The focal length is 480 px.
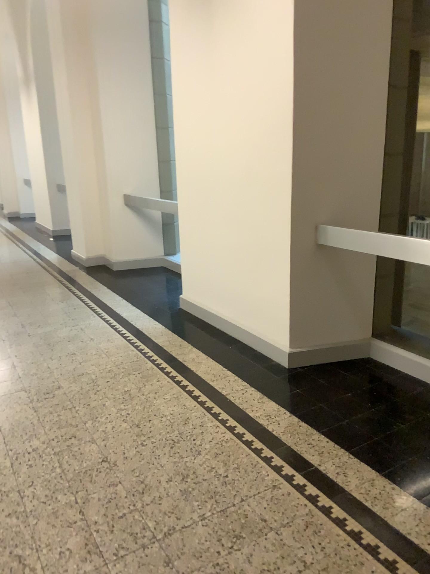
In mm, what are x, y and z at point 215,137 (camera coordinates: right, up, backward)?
(-7, 1112, -3562)

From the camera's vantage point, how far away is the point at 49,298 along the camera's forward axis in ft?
15.9

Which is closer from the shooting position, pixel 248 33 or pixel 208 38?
pixel 248 33

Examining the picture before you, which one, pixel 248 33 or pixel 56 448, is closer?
pixel 56 448

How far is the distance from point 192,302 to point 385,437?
2.28 meters

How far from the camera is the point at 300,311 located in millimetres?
3148

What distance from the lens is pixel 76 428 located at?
8.45ft

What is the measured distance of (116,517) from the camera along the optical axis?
1.93m

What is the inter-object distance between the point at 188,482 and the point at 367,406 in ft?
3.74

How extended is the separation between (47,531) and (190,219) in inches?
108

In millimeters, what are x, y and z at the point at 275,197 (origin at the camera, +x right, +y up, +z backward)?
(382, 563, -3047)

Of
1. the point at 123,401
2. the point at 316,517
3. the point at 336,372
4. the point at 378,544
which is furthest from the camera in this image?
the point at 336,372

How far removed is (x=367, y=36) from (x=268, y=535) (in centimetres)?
269

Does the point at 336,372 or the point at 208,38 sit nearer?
the point at 336,372

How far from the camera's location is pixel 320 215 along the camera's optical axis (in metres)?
3.02

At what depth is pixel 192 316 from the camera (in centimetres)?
427

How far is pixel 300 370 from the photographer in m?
3.18

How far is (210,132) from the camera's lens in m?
3.61

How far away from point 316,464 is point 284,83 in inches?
83.1

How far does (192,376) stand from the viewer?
3127 mm

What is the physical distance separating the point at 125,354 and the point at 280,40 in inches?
91.4

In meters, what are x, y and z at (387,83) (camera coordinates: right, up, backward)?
(1.06, 1.25, -2.93)

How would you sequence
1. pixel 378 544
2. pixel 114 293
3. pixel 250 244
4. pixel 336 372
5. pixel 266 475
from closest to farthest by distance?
pixel 378 544 → pixel 266 475 → pixel 336 372 → pixel 250 244 → pixel 114 293
